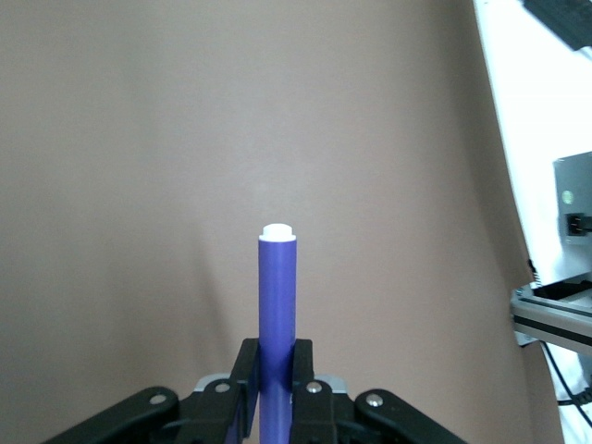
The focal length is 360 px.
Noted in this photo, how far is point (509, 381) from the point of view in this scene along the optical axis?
0.460 m

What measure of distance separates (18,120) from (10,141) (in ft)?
0.074

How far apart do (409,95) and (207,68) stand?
244 millimetres

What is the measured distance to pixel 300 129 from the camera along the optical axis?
1.366 feet

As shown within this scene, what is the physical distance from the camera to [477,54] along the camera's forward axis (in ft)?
1.526

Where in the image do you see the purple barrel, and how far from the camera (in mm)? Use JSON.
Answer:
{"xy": [276, 314], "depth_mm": 145}

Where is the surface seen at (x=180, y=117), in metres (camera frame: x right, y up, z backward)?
(-0.129, 0.118, -0.389)

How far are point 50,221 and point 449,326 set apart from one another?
466mm

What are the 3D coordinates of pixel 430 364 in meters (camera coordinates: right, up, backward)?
(0.162, -0.171, -0.440)

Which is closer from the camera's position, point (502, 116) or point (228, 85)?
point (228, 85)

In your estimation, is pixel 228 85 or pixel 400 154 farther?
pixel 400 154

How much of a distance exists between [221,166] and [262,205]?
0.062m

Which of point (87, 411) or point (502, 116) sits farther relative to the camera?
point (502, 116)

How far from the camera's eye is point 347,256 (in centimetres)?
42.2

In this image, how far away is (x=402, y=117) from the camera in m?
0.442

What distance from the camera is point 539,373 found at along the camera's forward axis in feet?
1.540

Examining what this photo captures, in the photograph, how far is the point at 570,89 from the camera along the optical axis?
1.625 feet

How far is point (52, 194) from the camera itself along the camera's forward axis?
361 mm
